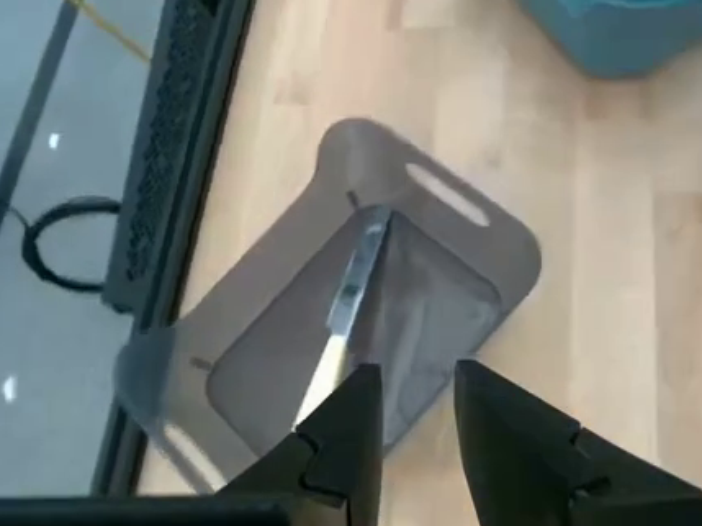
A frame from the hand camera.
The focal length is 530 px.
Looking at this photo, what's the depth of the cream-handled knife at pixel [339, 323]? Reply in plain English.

From the lens, the cream-handled knife at pixel [339, 323] is about 30.6 cm away.

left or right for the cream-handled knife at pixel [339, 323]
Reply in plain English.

To line up with the cream-handled knife at pixel [339, 323], the gripper must shift left.

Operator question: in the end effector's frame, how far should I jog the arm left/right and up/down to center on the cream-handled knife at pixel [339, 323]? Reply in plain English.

In the gripper's own frame, pointing the fingers straight at the cream-handled knife at pixel [339, 323] calls for a shift of 2.4 cm to the left and 6.8 cm down.

